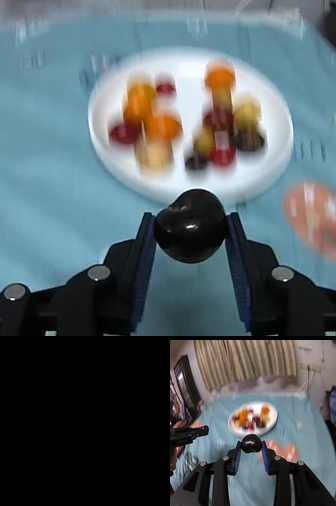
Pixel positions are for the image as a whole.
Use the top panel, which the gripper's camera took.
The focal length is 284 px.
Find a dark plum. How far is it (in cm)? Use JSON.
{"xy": [190, 231], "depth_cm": 11.0}
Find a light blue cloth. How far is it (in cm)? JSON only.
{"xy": [5, 132], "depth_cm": 32.8}
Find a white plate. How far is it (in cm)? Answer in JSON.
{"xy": [263, 173], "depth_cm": 31.0}
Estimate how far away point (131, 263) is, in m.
0.086
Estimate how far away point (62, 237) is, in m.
0.258
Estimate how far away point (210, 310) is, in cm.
23.1
